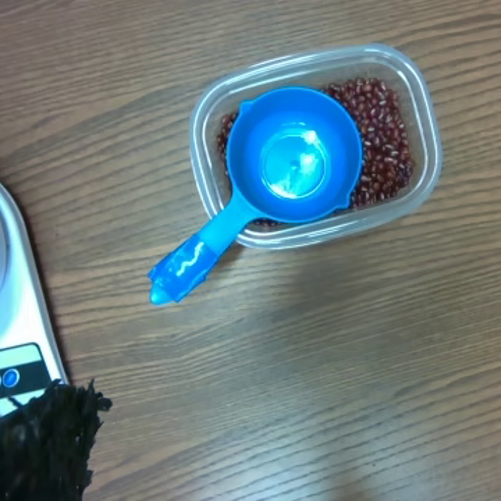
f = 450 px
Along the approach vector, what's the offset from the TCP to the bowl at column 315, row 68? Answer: approx. 9.8 in
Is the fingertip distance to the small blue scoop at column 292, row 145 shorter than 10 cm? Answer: no
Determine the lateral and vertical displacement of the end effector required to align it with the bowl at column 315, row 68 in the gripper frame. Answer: left: 0.2 in / up: 2.2 in
